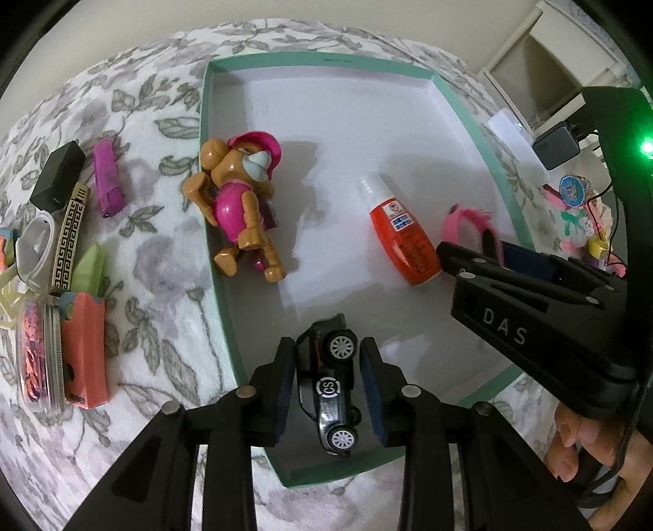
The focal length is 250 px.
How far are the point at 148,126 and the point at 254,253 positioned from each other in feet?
0.506

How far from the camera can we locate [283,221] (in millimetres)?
142

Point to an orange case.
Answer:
(83,351)

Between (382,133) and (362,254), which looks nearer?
(362,254)

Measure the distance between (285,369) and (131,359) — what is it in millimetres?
101

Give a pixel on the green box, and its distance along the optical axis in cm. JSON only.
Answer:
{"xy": [211, 233], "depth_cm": 10.5}

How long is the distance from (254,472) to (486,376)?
17.4 cm

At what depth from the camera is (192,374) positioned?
0.384 ft

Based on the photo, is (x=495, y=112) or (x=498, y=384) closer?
(x=498, y=384)

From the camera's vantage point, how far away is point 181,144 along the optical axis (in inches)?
5.51

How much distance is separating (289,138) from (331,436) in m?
0.180

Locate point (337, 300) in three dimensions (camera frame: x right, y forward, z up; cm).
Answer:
(0.7, 14.0, -1.1)

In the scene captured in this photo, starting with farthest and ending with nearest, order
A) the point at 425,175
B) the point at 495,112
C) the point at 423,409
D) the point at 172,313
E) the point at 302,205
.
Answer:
1. the point at 495,112
2. the point at 425,175
3. the point at 302,205
4. the point at 172,313
5. the point at 423,409

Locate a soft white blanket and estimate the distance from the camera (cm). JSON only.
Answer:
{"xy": [163, 294], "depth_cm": 12.2}

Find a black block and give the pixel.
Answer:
[57, 173]

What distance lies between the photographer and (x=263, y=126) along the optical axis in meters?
0.152

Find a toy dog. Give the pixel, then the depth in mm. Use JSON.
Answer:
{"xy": [240, 204], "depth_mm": 99}

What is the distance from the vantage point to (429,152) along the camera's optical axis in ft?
0.588

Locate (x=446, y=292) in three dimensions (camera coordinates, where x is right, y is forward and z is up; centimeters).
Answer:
(8.2, 15.6, -0.8)

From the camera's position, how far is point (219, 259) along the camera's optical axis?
10.3 cm

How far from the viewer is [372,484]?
0.403 feet

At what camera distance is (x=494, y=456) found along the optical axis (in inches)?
1.69

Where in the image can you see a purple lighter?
[107,181]
